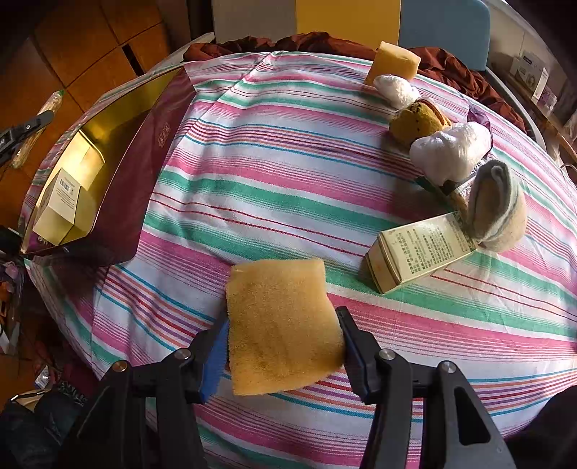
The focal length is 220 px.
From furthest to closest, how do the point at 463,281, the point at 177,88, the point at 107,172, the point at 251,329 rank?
the point at 107,172, the point at 177,88, the point at 463,281, the point at 251,329

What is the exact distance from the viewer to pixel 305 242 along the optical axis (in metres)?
0.15

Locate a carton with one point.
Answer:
(59, 202)

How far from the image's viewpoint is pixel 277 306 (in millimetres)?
107

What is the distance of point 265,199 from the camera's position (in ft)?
0.54

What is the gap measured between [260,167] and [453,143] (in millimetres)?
154

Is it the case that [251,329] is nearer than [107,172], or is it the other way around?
[251,329]

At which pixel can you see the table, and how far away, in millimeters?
(288,173), 171 millimeters

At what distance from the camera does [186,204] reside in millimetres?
175

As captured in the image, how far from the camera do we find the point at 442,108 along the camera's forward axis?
198 millimetres

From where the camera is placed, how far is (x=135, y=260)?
161 millimetres

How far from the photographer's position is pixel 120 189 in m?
0.14

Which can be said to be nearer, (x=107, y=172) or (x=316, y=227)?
(x=316, y=227)

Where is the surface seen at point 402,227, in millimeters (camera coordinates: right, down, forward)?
(68, -14, 114)

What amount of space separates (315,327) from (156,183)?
0.19 metres

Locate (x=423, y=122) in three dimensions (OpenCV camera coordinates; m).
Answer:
(0.117, -0.108, 0.134)

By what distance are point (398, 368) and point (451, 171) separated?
0.441ft

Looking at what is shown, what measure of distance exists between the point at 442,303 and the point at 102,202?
253 millimetres

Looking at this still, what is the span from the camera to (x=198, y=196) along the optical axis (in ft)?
0.57
